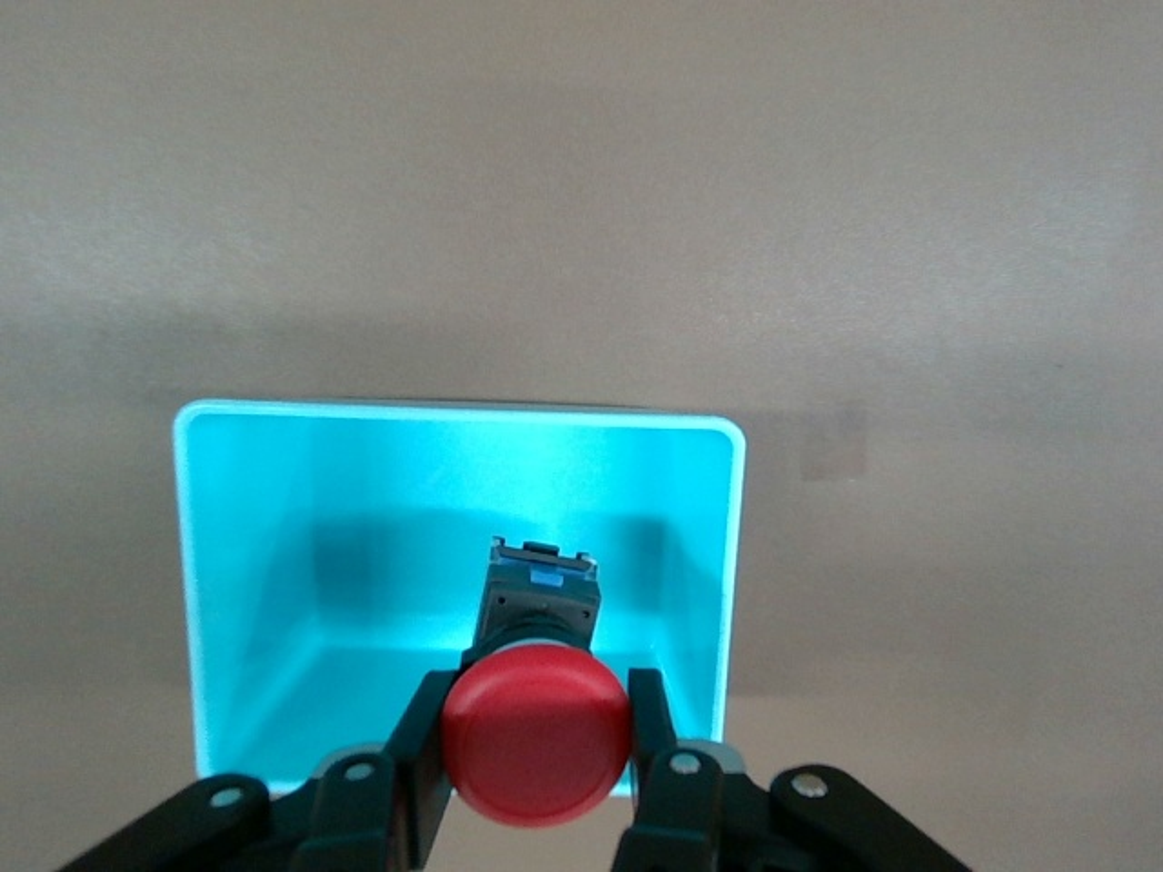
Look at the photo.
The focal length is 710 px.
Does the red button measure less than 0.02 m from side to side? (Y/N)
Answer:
N
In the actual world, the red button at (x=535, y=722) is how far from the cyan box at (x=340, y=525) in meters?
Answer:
approximately 0.142 m
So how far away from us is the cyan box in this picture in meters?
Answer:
approximately 0.249 m
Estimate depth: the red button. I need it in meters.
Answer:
approximately 0.133 m
